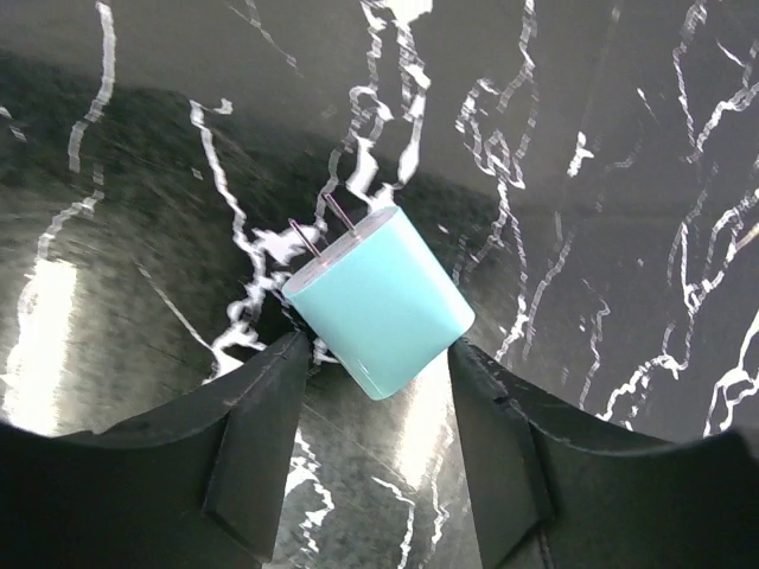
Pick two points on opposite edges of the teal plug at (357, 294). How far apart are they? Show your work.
Physical size ≈ 4.2 cm
Endpoints: (315, 331), (422, 240)
Size in pixels = √((422 - 315)² + (331 - 240)²) = 140 px
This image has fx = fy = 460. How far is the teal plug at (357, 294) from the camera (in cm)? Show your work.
Depth = focal length · physical size / size in pixels = 460 · 4.2 / 140 = 13.8 cm
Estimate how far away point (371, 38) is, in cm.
14.4
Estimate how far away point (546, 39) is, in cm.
16.2
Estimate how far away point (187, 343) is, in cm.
14.3
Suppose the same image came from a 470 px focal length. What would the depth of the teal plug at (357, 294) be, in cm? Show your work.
Depth = focal length · physical size / size in pixels = 470 · 4.2 / 140 = 14.1 cm
